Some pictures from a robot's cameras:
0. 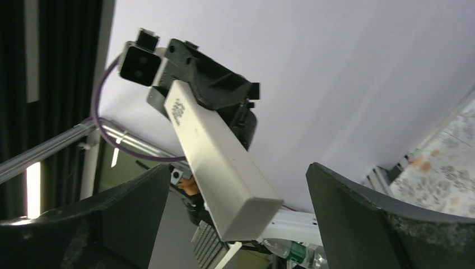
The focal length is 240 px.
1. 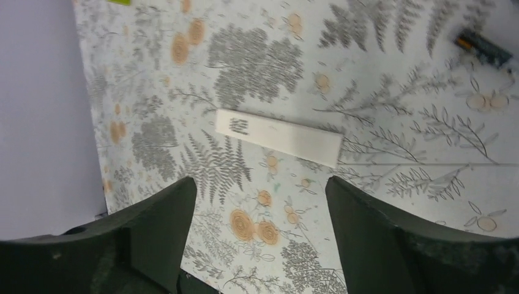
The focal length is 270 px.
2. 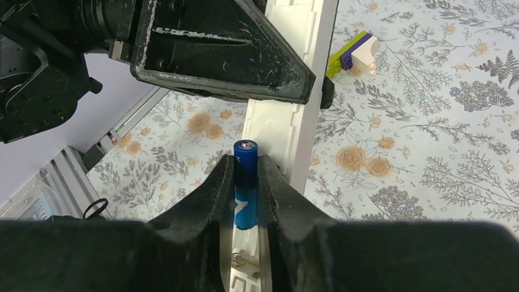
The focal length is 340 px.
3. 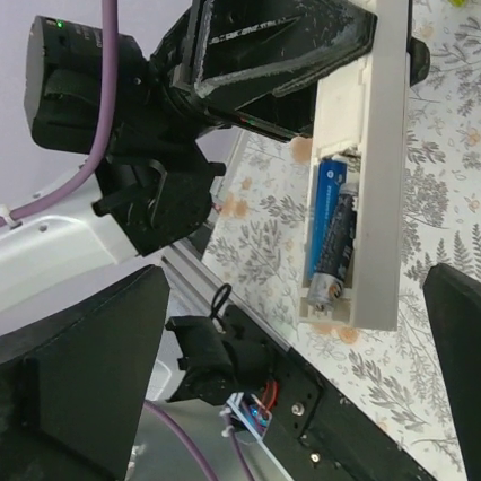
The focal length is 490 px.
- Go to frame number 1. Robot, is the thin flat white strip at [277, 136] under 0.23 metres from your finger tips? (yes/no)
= yes
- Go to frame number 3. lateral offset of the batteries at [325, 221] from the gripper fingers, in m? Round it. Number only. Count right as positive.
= +0.01
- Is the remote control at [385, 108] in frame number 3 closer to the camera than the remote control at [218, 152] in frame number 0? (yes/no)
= no
